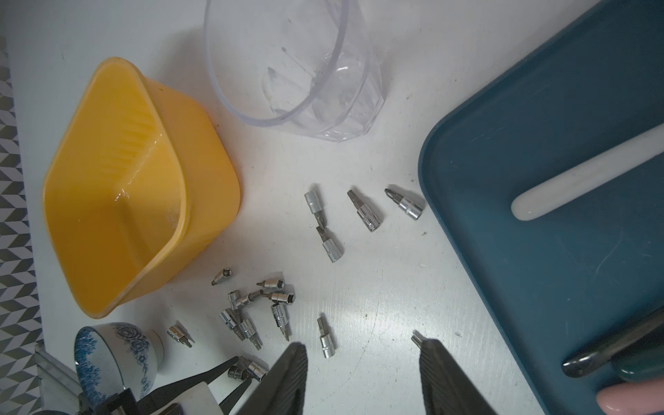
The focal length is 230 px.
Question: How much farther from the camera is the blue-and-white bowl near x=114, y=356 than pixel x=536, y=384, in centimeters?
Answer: 11 cm

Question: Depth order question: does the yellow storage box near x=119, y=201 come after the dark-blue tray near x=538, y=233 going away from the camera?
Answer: yes

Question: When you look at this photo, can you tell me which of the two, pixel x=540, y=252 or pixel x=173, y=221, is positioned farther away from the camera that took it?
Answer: pixel x=173, y=221

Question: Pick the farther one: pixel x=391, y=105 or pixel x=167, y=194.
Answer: pixel x=167, y=194

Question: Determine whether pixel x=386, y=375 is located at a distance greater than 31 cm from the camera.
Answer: no

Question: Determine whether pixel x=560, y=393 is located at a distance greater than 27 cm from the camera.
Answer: no

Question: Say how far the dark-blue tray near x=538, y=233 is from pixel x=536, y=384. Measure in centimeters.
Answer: 9 cm

